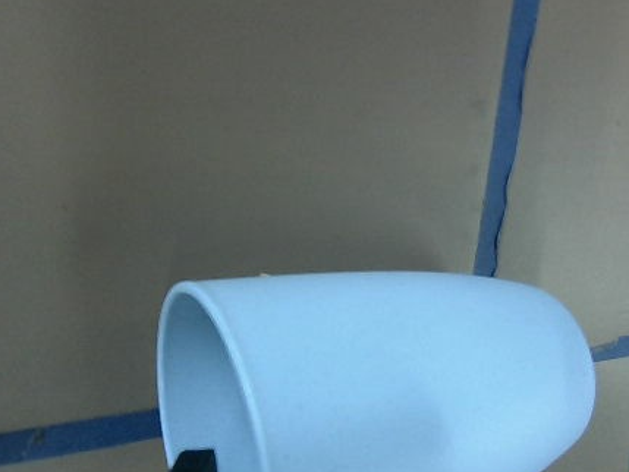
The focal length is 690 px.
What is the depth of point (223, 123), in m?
0.18
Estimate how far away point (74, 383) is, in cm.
18.3
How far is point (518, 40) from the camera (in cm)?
20.8
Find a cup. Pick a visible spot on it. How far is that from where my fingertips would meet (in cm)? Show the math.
Where the fingertips would meet: at (421, 465), depth ≈ 15.9 cm
Cup: at (371, 408), depth ≈ 14.2 cm
Ahead = object depth - fingertip depth = 14.2 - 15.9 = -1.7 cm
Right of the fingertips ≈ -1.2 cm
Down from the fingertips ≈ -1.6 cm
Distance = sqrt(ahead^2 + right^2 + down^2) = sqrt((-1.7)^2 + (-1.2)^2 + (-1.6)^2) = 2.6 cm
